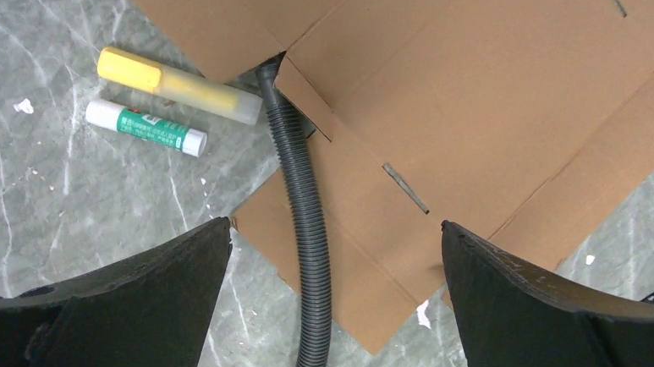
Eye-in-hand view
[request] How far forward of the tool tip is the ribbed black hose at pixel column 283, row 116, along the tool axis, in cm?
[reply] 13.0 cm
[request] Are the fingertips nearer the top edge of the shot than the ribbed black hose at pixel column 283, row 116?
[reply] no
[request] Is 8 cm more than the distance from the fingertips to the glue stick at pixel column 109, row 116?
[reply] no
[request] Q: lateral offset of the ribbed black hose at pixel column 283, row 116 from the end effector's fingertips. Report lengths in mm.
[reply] left: 44 mm
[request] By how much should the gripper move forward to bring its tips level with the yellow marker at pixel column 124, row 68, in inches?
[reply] 5.7 in
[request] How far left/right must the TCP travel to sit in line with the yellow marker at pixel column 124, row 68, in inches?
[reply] left: 6.1 in
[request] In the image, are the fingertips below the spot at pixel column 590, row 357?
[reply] no
